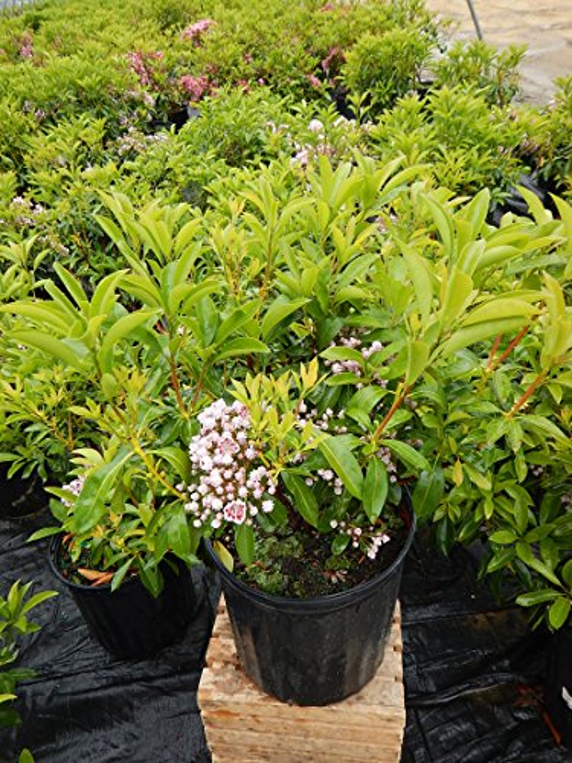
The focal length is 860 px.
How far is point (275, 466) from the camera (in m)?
1.051
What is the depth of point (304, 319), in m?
1.196
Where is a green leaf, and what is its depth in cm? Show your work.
Pixel: (479, 334)
Opposite edges: (438, 348), (523, 319)
Size in the image = √((523 - 438)² + (348 - 319)²) = 90 px
Physical size ≈ 10.3 cm
Depth = focal length · physical size / size in the image = 860 · 10.3 / 90 = 98.4 cm
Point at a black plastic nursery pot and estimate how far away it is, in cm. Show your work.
Pixel: (314, 634)
Opposite edges: (238, 655), (392, 612)
Size in the image = √((392 - 238)² + (655 - 612)²) = 160 px
Physical size ≈ 22.5 cm
Depth = focal length · physical size / size in the image = 860 · 22.5 / 160 = 120.9 cm
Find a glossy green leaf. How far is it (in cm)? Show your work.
Pixel: (49, 347)
Opposite edges: (12, 331), (83, 363)
Size in the image = √((83 - 12)² + (363 - 331)²) = 78 px
Physical size ≈ 8.7 cm
Depth = focal length · physical size / size in the image = 860 · 8.7 / 78 = 95.9 cm
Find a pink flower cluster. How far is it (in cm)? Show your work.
Pixel: (226, 469)
Opposite edges: (221, 400), (229, 521)
Size in the image = √((229 - 221)² + (521 - 400)²) = 121 px
Physical size ≈ 14.4 cm
Depth = focal length · physical size / size in the image = 860 · 14.4 / 121 = 102.3 cm
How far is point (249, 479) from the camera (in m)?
1.022
